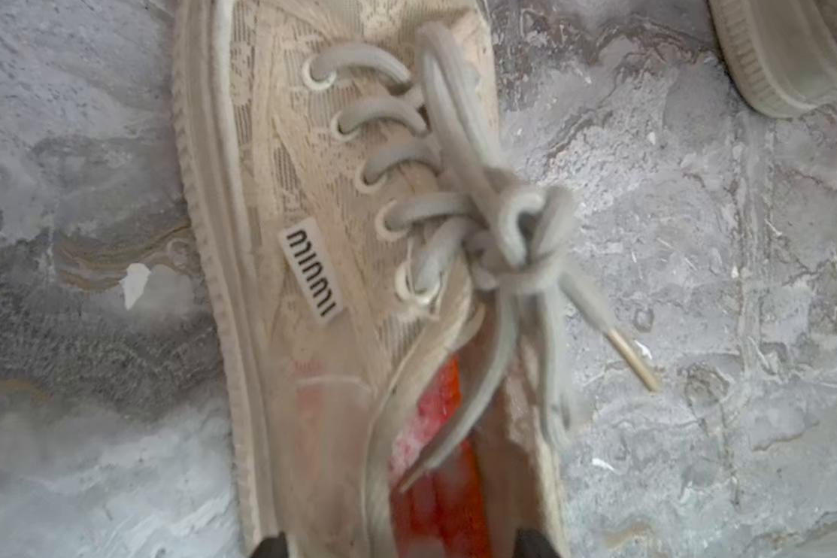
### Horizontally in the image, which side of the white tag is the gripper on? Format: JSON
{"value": "right"}

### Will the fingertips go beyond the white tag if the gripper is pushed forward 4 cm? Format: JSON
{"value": false}

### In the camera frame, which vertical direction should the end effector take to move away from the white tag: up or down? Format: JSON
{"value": "down"}

